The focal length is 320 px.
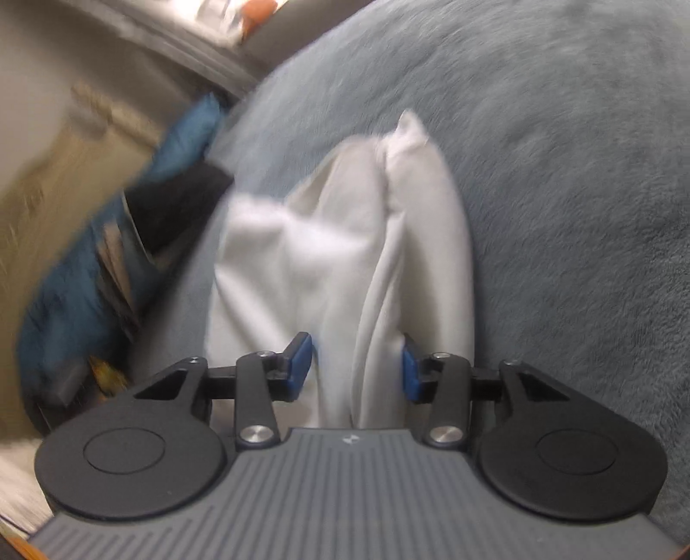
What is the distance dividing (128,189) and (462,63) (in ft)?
2.595

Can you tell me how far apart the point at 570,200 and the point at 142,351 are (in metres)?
0.786

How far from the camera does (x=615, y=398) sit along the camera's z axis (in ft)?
0.300

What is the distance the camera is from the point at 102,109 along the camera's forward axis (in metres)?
1.178

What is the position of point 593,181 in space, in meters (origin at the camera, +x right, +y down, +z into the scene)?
(0.126, -0.045, 0.129)

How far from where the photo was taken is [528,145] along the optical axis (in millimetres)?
164

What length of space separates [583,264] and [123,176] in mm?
1797

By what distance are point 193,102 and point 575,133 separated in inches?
78.20

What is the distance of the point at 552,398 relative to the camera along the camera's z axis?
69 mm

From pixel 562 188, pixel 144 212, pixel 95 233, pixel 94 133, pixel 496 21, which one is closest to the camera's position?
pixel 562 188

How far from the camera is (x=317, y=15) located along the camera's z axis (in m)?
1.210

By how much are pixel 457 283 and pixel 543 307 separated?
44 millimetres

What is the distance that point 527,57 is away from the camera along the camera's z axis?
7.19 inches

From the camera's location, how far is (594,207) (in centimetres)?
12.5

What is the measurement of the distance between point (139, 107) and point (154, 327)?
1531 mm

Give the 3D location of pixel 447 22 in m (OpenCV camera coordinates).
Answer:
(0.112, -0.287, 0.282)

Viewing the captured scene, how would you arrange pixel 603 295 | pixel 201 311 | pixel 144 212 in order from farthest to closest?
pixel 144 212 → pixel 201 311 → pixel 603 295

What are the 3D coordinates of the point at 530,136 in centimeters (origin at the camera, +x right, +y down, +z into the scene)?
(11.0, -8.1, 16.4)

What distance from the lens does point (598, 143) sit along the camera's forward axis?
0.130 metres

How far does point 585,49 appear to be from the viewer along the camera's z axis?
0.472ft

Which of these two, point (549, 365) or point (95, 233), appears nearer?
point (549, 365)

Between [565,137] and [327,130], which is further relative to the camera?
[327,130]

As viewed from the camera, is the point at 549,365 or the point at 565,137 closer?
the point at 549,365
